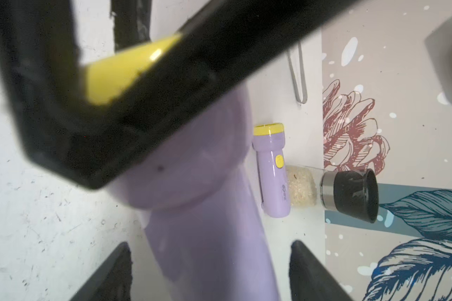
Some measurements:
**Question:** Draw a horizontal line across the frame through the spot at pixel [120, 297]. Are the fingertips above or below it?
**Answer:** above

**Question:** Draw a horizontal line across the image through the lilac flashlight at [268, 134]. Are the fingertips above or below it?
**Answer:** below

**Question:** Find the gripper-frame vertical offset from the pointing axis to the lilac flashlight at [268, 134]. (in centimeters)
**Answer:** 6.9 centimetres down

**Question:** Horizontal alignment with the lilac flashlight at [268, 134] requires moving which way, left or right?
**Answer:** right

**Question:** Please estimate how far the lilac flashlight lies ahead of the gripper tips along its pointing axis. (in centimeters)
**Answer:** 20.9 centimetres

